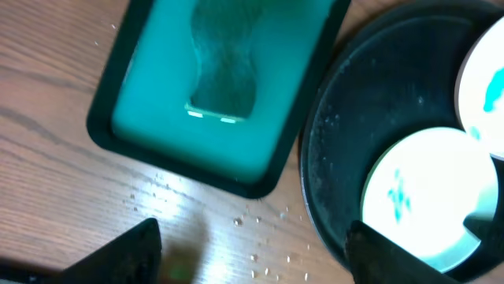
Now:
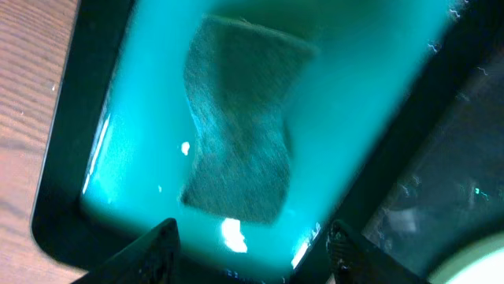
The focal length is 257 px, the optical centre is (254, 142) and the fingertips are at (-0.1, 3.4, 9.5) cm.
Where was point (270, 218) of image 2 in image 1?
[246, 114]
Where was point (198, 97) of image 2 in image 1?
[199, 37]
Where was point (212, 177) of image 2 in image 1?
[208, 86]
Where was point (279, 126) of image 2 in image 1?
[248, 55]
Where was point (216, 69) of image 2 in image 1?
[210, 18]
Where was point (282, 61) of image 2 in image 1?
[247, 14]
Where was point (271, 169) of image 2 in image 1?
[245, 81]
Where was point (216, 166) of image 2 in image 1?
[211, 79]
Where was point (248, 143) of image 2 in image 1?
[231, 62]
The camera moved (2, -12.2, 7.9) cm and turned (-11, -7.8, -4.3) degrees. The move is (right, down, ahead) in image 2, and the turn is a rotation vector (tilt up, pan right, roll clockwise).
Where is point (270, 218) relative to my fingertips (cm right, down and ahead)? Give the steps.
Same point in image 1: (246, 114)
Lens distortion: small
Corrected for the turn = (246, 114) rotated by (11, 7.8, 4.3) degrees = (286, 63)
Parallax in y = 63 - 218 = -155 px
Pixels from centre = 63 - 142 = -79 px
Depth = (focal length · move down - pixels from centre · move ahead) / parallax = (257 · (-12.2) - (-79) · 7.9) / (-155) = (-3135.4 - (-624.1)) / (-155) = -2511.3 / (-155) = 16.2 cm
Right of the camera = (x - centre x) · depth / focal length = (270 - 254) · 16.2 / 257 = 1.0 cm
Down from the camera = (y - centre y) · depth / focal length = (218 - 142) · 16.2 / 257 = 4.8 cm
From the fingertips = (right, down, depth) - fingertips = (1.0, 4.8, 16.2) - (-0.1, 3.4, 9.5) = (1.1, 1.4, 6.7) cm
Between the fingers? no
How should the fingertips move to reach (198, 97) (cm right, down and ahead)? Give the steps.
Same point in image 1: (199, 37)
Lens distortion: small
Corrected for the turn = (199, 37) rotated by (11, 7.8, 4.3) degrees = (242, -27)
Parallax in y = -27 - 97 = -124 px
Pixels from centre = -27 - 142 = -169 px
Depth = (focal length · move down - pixels from centre · move ahead) / parallax = (257 · (-12.2) - (-169) · 7.9) / (-124) = (-3135.4 - (-1335.1)) / (-124) = -1800.3 / (-124) = 14.5 cm
Right of the camera = (x - centre x) · depth / focal length = (198 - 254) · 14.5 / 257 = -3.2 cm
Down from the camera = (y - centre y) · depth / focal length = (97 - 142) · 14.5 / 257 = -2.5 cm
From the fingertips = (right, down, depth) - fingertips = (-3.2, -2.5, 14.5) - (-0.1, 3.4, 9.5) = (-3.1, -5.9, 5.0) cm
Between the fingers? no
